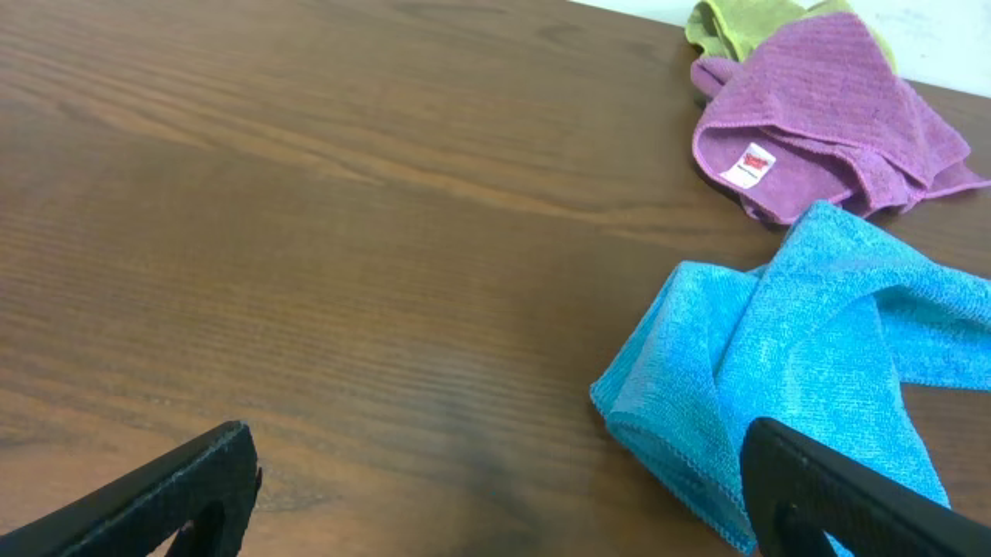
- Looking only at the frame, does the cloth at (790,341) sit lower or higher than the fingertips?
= higher
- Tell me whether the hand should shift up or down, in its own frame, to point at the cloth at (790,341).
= down
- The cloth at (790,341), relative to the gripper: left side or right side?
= right
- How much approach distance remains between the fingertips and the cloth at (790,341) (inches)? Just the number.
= 4.5
